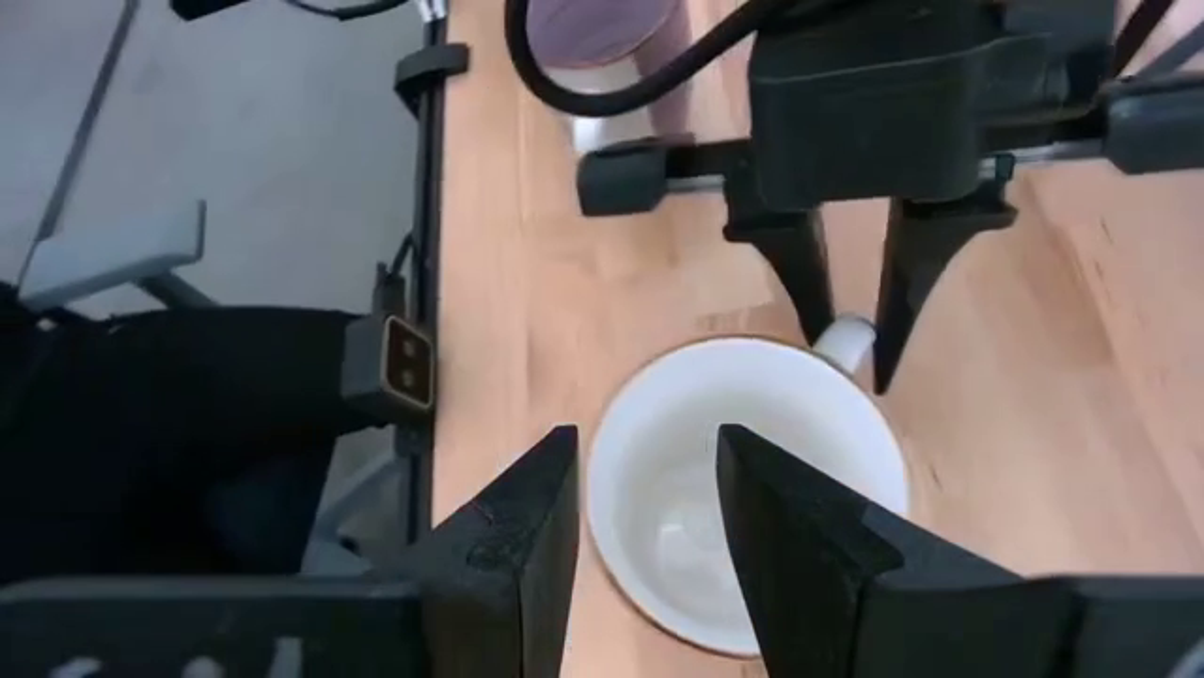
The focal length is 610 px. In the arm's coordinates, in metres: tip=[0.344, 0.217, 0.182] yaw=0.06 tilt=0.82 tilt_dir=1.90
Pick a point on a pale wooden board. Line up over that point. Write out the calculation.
Pale wooden board: pixel (1046, 424)
Spot straight below the gripper: (737, 553)
Offset right in the picture ~ 0.140 m
Offset up in the picture ~ 0.050 m
Picture right, in the arm's axes = (cos(yaw), sin(yaw)) = (cos(0.06), sin(0.06)) = (0.998, 0.060)
Picture up, in the arm's axes = (-sin(yaw), cos(yaw)) = (-0.060, 0.998)
Move = offset right * picture right + offset up * picture up = 0.140 * (0.998, 0.060) + 0.050 * (-0.060, 0.998) = (0.137, 0.058) m
Target = tip + move = (0.344, 0.217) + (0.137, 0.058) = (0.481, 0.275) m
Distance to move = sqrt(0.137**2 + 0.058**2) = 0.149 m
Lined up before the move (within 0.02 m)? 0.149 >= 0.02, so no
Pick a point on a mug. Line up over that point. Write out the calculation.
Mug: pixel (762, 385)
Spot straight below the gripper: (737, 553)
Offset right in the picture ~ 0.020 m
Offset up in the picture ~ 0.038 m
Picture right, in the arm's axes = (cos(yaw), sin(yaw)) = (cos(0.06), sin(0.06)) = (0.998, 0.060)
Picture up, in the arm's axes = (-sin(yaw), cos(yaw)) = (-0.060, 0.998)
Move = offset right * picture right + offset up * picture up = 0.020 * (0.998, 0.060) + 0.038 * (-0.060, 0.998) = (0.018, 0.039) m
Target = tip + move = (0.344, 0.217) + (0.018, 0.039) = (0.362, 0.256) m
Distance to move = sqrt(0.018**2 + 0.039**2) = 0.043 m
Lined up before the move (within 0.02 m)? 0.043 >= 0.02, so no
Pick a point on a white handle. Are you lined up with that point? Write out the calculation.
White handle: pixel (847, 341)
Spot straight below the gripper: (737, 553)
Offset right in the picture ~ 0.050 m
Offset up in the picture ~ 0.058 m
Picture right, in the arm's axes = (cos(yaw), sin(yaw)) = (cos(0.06), sin(0.06)) = (0.998, 0.060)
Picture up, in the arm's axes = (-sin(yaw), cos(yaw)) = (-0.060, 0.998)
Move = offset right * picture right + offset up * picture up = 0.050 * (0.998, 0.060) + 0.058 * (-0.060, 0.998) = (0.046, 0.061) m
Target = tip + move = (0.344, 0.217) + (0.046, 0.061) = (0.390, 0.278) m
Distance to move = sqrt(0.046**2 + 0.061**2) = 0.076 m
Lined up (within 0.02 m)? 0.076 >= 0.02, so no
